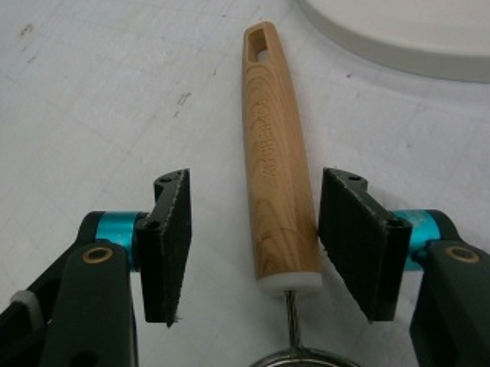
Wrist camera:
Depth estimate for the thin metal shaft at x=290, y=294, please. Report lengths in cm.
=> 11 centimeters
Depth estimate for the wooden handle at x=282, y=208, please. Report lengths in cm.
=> 11 centimeters
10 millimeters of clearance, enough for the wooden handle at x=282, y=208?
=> no
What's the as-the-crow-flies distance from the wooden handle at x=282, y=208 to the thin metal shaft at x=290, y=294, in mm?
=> 27 millimeters
